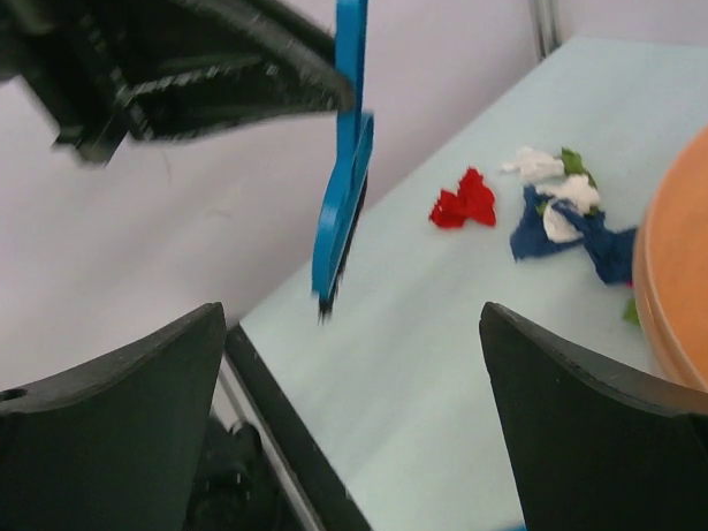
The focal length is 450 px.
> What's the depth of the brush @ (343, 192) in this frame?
20 cm.
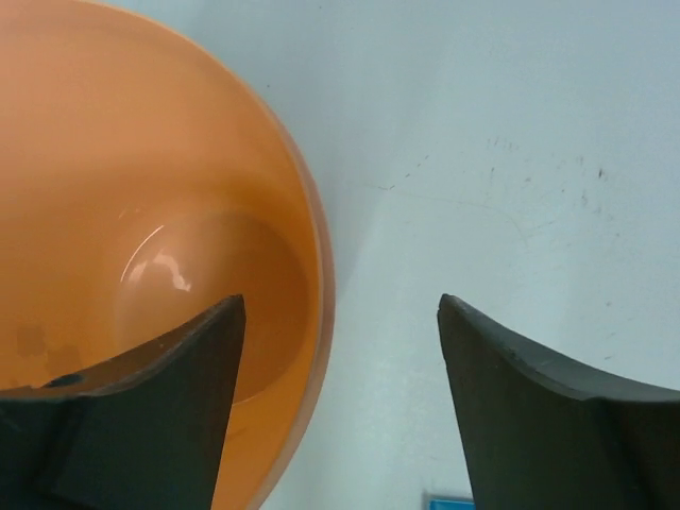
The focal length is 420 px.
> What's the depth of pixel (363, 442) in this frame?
37 cm.
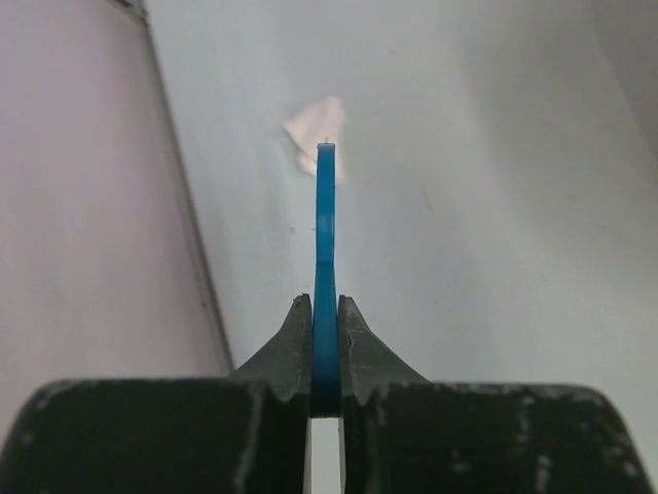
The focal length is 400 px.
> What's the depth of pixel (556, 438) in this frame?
4 cm.
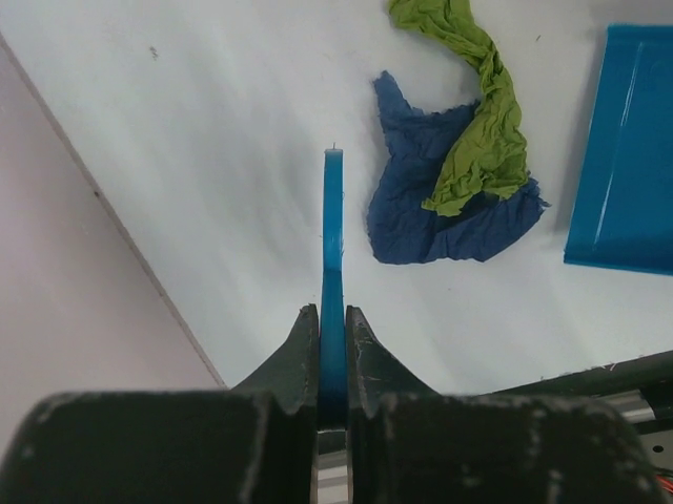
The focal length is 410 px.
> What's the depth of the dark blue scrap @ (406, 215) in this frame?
27 cm.
